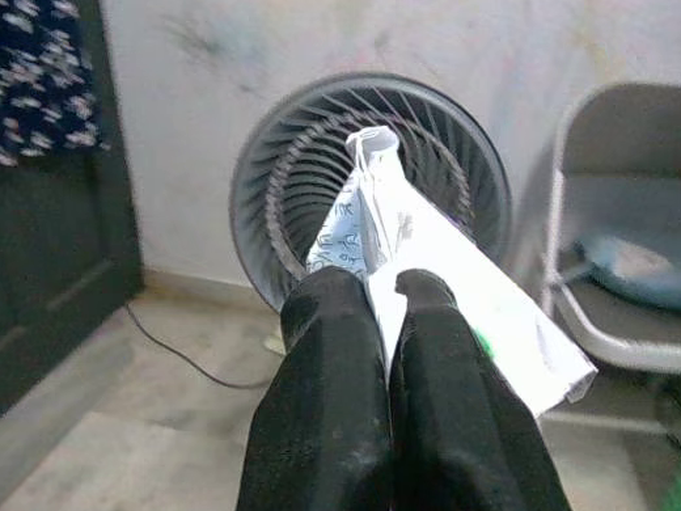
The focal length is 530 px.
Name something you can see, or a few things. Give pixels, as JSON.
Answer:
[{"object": "white paper scrap", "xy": [436, 265]}]

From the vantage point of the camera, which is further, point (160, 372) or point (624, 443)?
point (160, 372)

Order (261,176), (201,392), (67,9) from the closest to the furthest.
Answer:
(261,176) → (67,9) → (201,392)

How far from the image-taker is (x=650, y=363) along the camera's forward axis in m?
0.810

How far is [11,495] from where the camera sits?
908mm

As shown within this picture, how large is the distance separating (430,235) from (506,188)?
39.2 centimetres

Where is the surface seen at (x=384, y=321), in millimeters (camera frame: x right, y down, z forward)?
(6, 10, 77)

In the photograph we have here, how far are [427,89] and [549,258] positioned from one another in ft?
2.007

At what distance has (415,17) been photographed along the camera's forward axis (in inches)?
42.05

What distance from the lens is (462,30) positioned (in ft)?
3.479

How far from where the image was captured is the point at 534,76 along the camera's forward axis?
3.506 ft

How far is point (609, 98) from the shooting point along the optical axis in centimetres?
97.3

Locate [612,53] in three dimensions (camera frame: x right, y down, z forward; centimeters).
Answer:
(51.4, -38.3, 102.2)

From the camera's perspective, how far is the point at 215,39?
3.841ft

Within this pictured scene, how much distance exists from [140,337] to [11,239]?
0.386 metres

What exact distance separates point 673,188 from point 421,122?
2.397 ft

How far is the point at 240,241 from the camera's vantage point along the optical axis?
19.87 inches

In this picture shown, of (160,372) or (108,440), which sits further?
(160,372)
